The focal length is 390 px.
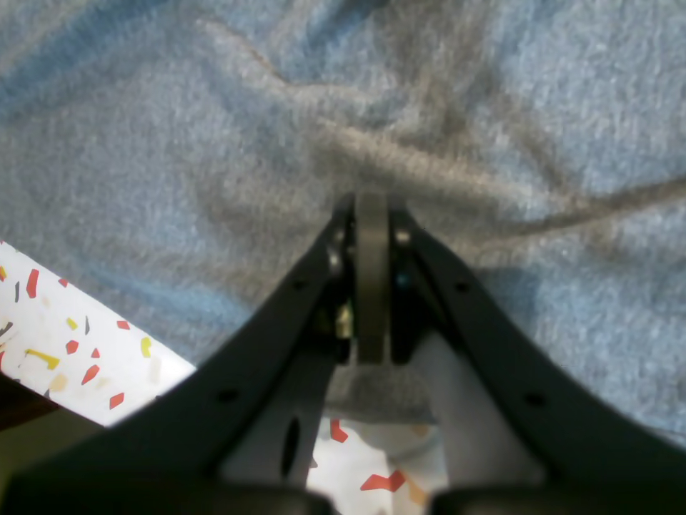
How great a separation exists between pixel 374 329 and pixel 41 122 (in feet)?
0.82

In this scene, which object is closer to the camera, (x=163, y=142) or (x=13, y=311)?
(x=163, y=142)

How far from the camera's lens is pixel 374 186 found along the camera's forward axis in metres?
0.16

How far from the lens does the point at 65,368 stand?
25.6 centimetres

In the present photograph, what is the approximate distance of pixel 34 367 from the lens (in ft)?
0.87

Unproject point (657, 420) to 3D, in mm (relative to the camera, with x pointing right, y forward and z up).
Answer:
(112, 129, -58)

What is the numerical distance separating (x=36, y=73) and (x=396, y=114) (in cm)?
21.3

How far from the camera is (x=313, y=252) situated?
0.10m

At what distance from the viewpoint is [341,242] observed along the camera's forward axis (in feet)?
0.32

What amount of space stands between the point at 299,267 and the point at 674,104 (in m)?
0.13

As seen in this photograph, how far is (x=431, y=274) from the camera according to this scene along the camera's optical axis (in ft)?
0.28

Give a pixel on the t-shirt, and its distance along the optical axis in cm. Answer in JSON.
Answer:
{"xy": [562, 106], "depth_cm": 12.8}

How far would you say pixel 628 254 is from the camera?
12.6cm

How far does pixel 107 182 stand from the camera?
0.736ft

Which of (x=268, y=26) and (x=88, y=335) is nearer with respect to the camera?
(x=268, y=26)

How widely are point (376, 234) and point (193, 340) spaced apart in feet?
0.51

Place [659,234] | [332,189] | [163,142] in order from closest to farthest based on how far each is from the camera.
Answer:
[659,234] < [332,189] < [163,142]

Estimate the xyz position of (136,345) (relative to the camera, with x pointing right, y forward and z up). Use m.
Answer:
(-0.116, 0.234, -0.050)
